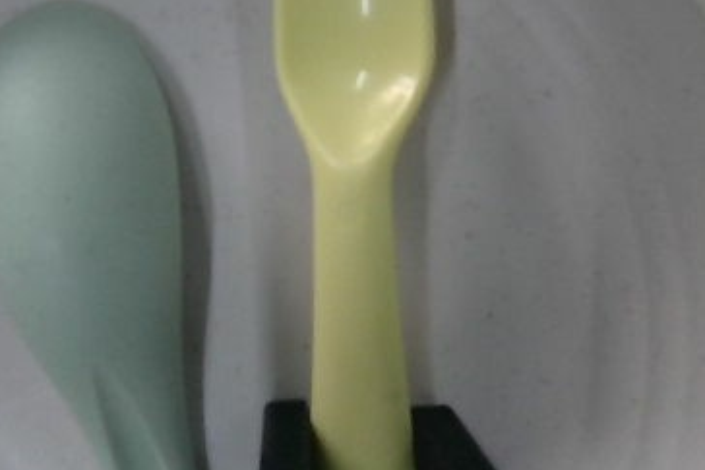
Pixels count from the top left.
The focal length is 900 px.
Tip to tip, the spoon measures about 3 inches.
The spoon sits 5 inches from the camera.
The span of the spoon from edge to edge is 1 inch.
